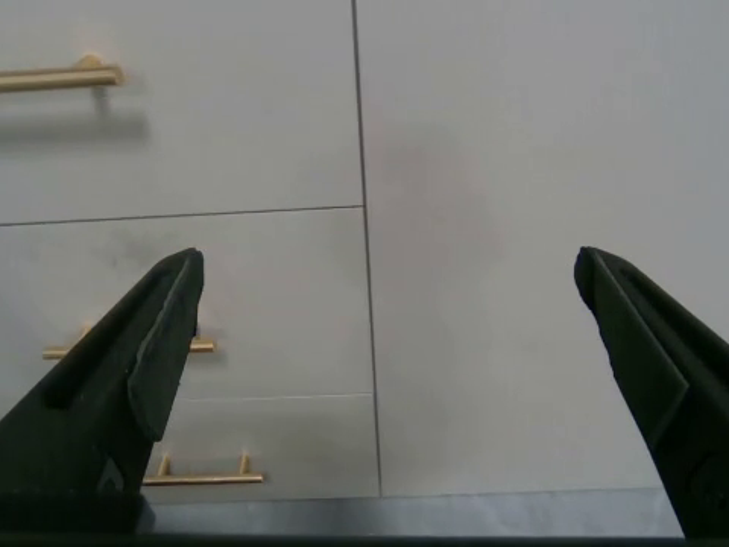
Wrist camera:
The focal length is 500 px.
What's the distance from my viewpoint to the point at <186, 123> (cm)?

30.8

Estimate the true distance between the point at <70, 152> and the point at <500, 315>. Answer in cm.

36.0

Let me know whether the point at <321, 409> is farther from the camera than 33 centimetres.

Yes.

Which object has the greater depth, the point at <266, 341> or the point at <128, 161>?

point at <266, 341>

depth of the point at <70, 152>
Answer in cm.

31.5

Need depth of the point at <450, 502> from the camera. Answer in cm.

71.0

Tell me the distance from the viewpoint to the point at <500, 315>. Answer in cm.

44.9

